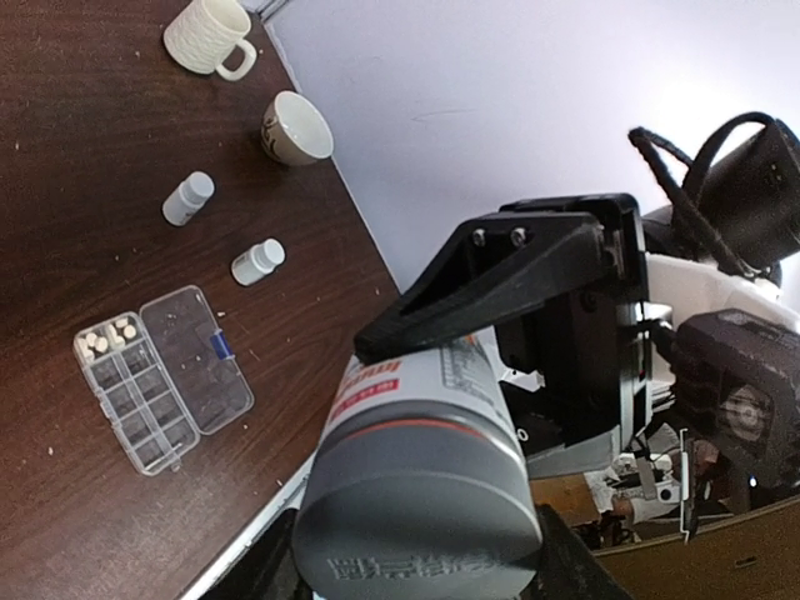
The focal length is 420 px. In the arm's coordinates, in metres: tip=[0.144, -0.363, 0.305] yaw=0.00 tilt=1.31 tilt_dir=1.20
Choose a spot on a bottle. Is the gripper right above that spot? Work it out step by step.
Bottle: at (259, 261)
Spot straight below the gripper: (101, 530)
Gap right in the picture ≈ 0.047 m
Gap up in the picture ≈ 0.289 m
Picture right, in the arm's axes = (cos(yaw), sin(yaw)) = (cos(0.00), sin(0.00)) = (1.000, 0.000)
Picture up, in the arm's axes = (-sin(yaw), cos(yaw)) = (0.000, 1.000)
Move = gap right · picture right + gap up · picture up = 0.047 · (1.000, 0.000) + 0.289 · (0.000, 1.000) = (0.047, 0.289) m
Target = tip + move = (0.144, -0.363) + (0.047, 0.289) = (0.191, -0.074) m
Distance to move = √(0.047² + 0.289²) = 0.293 m
Lined up (within 0.02 m)? 0.293 ≥ 0.02, so no
